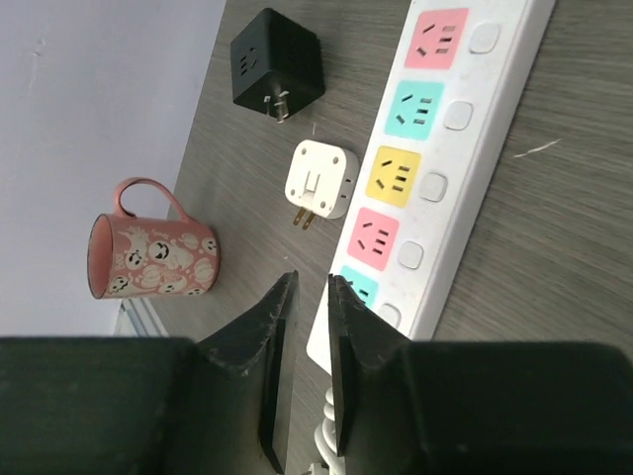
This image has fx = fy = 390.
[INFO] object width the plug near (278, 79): 9.0 centimeters
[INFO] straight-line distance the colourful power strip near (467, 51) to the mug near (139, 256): 32.9 centimeters
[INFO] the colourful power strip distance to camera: 21.2 centimeters
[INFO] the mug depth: 37.8 centimeters
